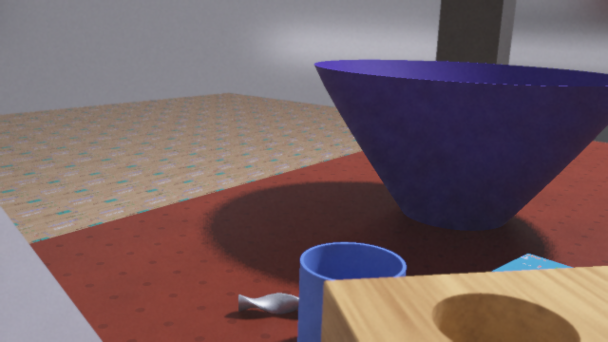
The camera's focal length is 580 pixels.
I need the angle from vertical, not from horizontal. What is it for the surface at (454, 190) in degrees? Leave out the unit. 35
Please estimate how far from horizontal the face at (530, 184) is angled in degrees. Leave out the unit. 55
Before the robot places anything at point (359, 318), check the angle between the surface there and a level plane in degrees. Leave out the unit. 0
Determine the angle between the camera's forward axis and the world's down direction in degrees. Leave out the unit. 76
